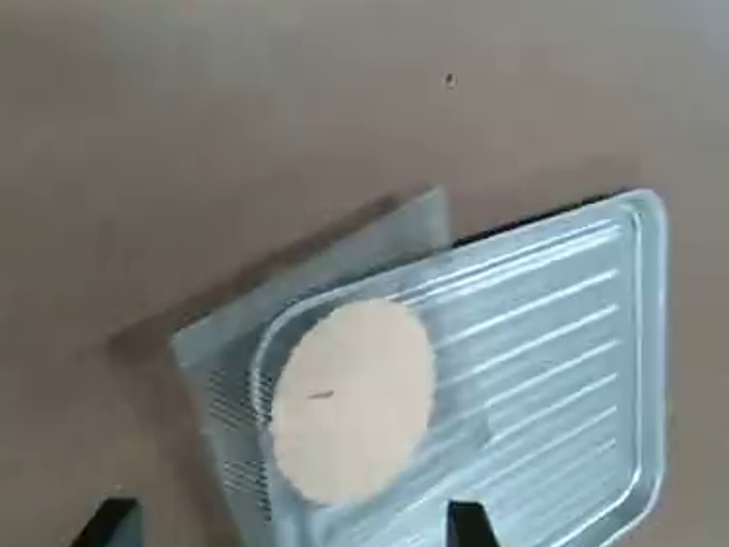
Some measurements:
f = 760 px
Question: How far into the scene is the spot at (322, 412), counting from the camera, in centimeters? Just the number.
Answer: 28.3

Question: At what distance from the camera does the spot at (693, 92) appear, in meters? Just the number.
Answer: 0.433

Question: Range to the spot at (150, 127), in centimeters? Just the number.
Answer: 24.1

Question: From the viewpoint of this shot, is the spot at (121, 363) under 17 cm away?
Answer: no

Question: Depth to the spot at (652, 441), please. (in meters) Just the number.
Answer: 0.445

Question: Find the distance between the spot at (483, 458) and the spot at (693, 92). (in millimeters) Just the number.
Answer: 241

